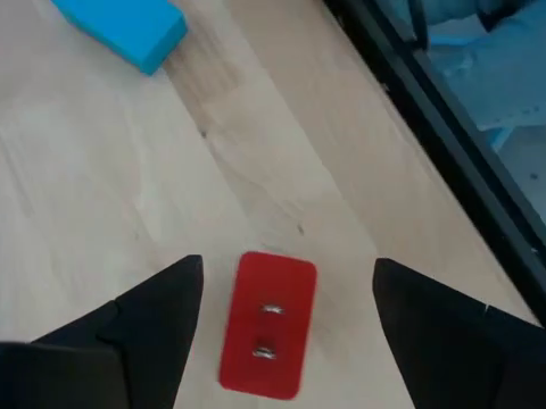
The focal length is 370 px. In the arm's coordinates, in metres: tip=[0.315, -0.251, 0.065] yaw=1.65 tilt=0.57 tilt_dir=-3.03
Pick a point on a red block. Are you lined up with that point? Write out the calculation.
Red block: at (267, 324)
Going straight down, the gripper lands at: (283, 274)
Offset right in the image ≈ -0.005 m
Offset up in the image ≈ -0.016 m
Image right, in the arm's axes = (cos(yaw), sin(yaw)) = (cos(1.65), sin(1.65)) = (-0.079, 0.997)
Image up, in the arm's axes = (-sin(yaw), cos(yaw)) = (-0.997, -0.079)
Move = offset right × image right + offset up × image up = -0.005 × (-0.079, 0.997) + (-0.016) × (-0.997, -0.079) = (0.016, -0.004) m
New position = tip + move = (0.315, -0.251) + (0.016, -0.004) = (0.331, -0.255) m
Distance to move = √(0.016² + (-0.004)²) = 0.016 m
Lined up (within 0.02 m)? 0.016 < 0.02, so yes
